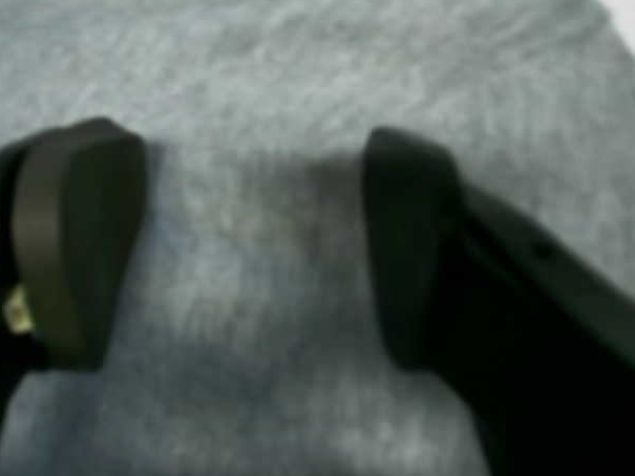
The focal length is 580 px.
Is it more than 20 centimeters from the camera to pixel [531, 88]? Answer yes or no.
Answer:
No.
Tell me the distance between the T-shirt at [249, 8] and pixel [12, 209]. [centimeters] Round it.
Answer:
8
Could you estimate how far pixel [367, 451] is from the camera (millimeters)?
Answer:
118
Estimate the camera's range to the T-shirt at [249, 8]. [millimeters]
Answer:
134
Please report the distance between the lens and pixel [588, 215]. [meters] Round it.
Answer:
0.12
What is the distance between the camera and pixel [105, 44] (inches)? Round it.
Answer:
6
